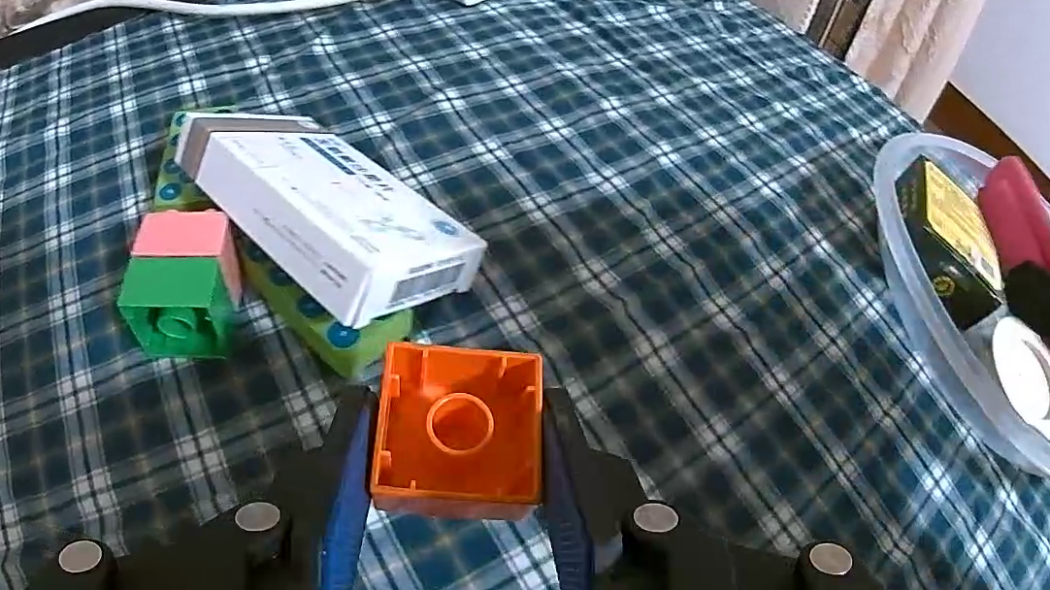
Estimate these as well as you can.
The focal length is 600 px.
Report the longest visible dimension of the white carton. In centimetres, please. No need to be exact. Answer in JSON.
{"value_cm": 9}
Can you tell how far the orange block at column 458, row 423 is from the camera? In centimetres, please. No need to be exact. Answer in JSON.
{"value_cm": 11}
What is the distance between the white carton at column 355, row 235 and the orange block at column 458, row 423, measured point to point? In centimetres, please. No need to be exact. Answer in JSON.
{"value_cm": 7}
